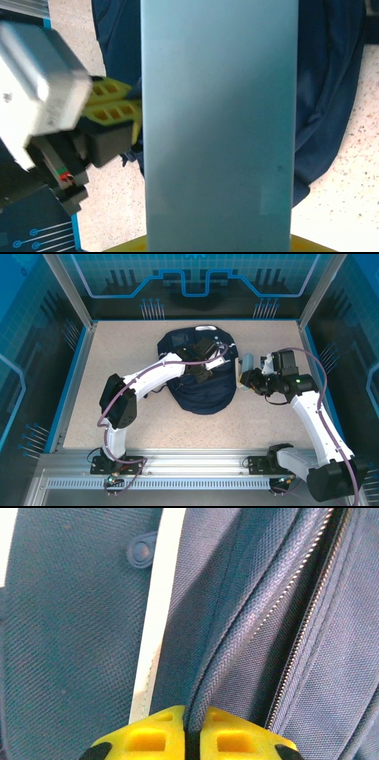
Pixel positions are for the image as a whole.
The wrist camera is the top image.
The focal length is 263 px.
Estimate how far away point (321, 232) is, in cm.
26.8
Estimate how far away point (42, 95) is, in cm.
12.4
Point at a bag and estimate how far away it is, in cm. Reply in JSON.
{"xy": [328, 87], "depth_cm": 22.7}
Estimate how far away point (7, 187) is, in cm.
16.3
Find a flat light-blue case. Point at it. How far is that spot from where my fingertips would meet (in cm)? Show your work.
Where the fingertips would meet: at (218, 247), depth ≈ 9.3 cm
Flat light-blue case: at (217, 140), depth ≈ 5.4 cm
Forward = object depth - fingertip depth = 5.4 - 9.3 = -3.9 cm
Right of the fingertips ≈ -0.1 cm
Down from the fingertips ≈ -3.6 cm
Distance = √(forward² + right² + down²) = √((-3.9)² + (-0.1)² + (-3.6)²) = 5.3 cm
